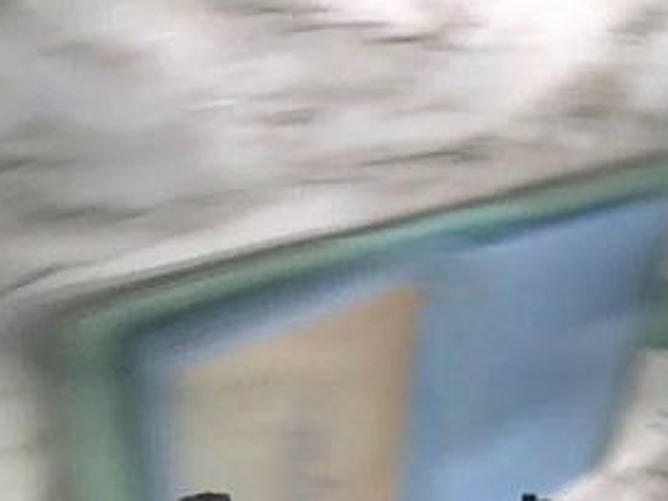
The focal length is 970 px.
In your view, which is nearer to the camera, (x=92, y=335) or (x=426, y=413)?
(x=92, y=335)

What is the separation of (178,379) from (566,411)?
11.9 cm

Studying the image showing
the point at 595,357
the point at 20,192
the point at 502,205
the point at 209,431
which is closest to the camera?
the point at 20,192

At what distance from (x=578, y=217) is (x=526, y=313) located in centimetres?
2.4

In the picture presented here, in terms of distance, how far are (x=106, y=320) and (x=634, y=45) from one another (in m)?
0.12

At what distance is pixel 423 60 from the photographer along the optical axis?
0.596ft

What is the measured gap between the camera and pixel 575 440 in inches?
10.25

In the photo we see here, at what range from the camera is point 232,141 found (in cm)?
16.9

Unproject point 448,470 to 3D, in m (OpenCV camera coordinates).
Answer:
(0.028, 0.054, 0.231)

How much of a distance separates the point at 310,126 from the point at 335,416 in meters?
0.06

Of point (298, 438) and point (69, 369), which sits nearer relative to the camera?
point (69, 369)

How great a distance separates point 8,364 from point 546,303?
0.12 metres

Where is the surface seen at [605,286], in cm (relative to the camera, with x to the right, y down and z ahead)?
(6.6, 0.8, 22.9)

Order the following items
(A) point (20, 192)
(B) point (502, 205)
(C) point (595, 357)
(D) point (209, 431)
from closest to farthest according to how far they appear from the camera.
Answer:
(A) point (20, 192) < (D) point (209, 431) < (B) point (502, 205) < (C) point (595, 357)

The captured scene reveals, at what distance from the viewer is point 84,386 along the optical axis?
177 mm

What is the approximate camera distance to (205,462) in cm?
18.3

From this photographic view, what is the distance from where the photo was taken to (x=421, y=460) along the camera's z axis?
22.2 centimetres

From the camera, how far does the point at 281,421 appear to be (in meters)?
0.19

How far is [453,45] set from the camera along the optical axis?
0.603 feet

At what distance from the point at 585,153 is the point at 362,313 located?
6.8 cm

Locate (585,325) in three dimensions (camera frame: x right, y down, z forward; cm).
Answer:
(6.2, 1.8, 23.3)

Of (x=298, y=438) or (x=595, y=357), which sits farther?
(x=595, y=357)

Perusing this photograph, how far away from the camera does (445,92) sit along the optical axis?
188 millimetres
